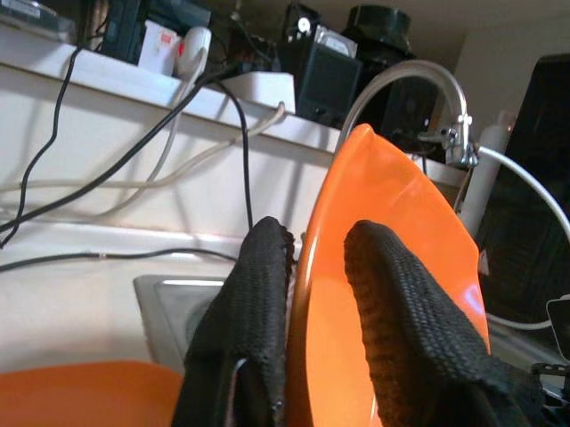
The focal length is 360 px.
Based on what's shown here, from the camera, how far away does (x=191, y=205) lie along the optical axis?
1.698 feet

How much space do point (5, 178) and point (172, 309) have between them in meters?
0.24

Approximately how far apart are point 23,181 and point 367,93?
42.6 centimetres

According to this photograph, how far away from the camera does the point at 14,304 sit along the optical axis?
1.055 feet

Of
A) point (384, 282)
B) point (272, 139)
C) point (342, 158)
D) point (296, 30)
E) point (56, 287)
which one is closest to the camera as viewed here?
point (384, 282)

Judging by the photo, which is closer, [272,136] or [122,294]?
[122,294]

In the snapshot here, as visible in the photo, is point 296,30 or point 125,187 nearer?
point 125,187

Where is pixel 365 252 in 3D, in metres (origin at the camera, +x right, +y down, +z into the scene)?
(0.019, 0.009, 0.085)

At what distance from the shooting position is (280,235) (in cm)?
9.1

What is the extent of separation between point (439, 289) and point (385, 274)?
0.035 feet

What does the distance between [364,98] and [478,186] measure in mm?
302

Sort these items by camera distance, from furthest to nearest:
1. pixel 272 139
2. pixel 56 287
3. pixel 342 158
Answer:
pixel 272 139, pixel 56 287, pixel 342 158

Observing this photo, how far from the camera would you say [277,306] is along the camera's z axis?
6.4 cm

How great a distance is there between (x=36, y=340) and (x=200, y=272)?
0.22 metres

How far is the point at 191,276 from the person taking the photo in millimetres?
463

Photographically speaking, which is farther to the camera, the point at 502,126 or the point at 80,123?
the point at 502,126

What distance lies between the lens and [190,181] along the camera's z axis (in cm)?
50.5

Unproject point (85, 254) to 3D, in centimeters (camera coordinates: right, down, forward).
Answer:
(-24.0, 4.7, 42.7)

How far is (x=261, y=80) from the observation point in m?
0.46

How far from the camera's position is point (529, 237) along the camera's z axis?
23.09 inches

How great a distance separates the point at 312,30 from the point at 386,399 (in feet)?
2.22

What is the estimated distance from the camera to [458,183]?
29.41 inches

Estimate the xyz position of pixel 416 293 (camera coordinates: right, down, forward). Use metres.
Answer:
(0.024, 0.015, 0.067)
